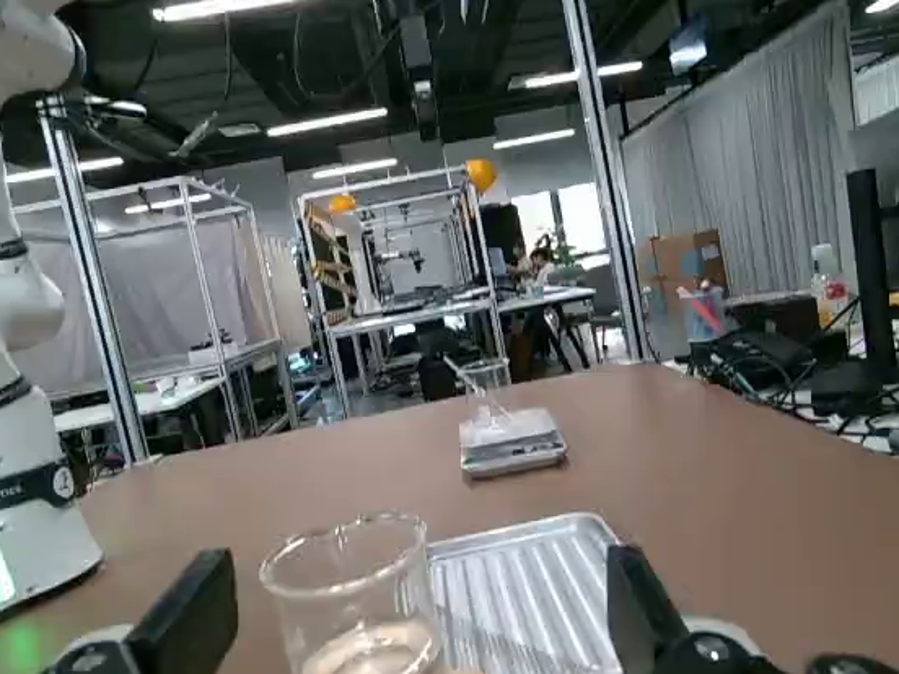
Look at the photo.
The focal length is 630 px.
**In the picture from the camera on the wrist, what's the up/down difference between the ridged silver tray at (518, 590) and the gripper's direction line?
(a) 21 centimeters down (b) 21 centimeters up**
a

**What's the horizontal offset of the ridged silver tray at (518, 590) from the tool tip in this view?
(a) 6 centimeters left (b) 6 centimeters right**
b

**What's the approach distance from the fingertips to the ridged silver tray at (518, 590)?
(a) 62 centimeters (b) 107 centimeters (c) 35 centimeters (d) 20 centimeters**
c

